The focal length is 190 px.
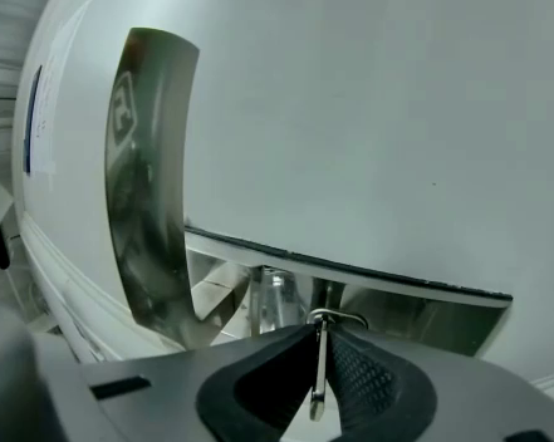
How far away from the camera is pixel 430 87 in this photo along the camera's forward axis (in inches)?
2.66

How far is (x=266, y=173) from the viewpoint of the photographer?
10.7 cm

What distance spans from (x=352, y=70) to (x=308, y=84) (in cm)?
2.5

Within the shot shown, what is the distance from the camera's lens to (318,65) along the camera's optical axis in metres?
0.087

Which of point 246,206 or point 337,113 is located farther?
point 246,206

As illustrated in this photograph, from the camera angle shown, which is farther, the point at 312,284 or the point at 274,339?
the point at 312,284

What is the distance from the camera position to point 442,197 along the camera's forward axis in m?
0.075

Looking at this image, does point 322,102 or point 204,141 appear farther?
point 204,141

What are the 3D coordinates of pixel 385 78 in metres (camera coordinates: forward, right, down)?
(0.076, 0.051, -0.076)

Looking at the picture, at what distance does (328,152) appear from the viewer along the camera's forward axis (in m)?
0.094

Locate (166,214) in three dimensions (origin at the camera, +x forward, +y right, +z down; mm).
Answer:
(76, -45, -3)

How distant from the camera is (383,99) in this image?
78 millimetres

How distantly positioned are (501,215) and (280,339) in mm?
142

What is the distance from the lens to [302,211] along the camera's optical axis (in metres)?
0.104

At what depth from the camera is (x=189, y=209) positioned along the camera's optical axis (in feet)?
0.429

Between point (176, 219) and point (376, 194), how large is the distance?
95 millimetres

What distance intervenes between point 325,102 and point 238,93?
2.07 inches

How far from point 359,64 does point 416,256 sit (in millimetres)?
111

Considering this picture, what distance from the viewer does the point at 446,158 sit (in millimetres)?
71

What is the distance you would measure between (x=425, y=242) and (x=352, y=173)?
5.6cm

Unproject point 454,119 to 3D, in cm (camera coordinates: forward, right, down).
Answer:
(6.6, 8.8, -5.6)
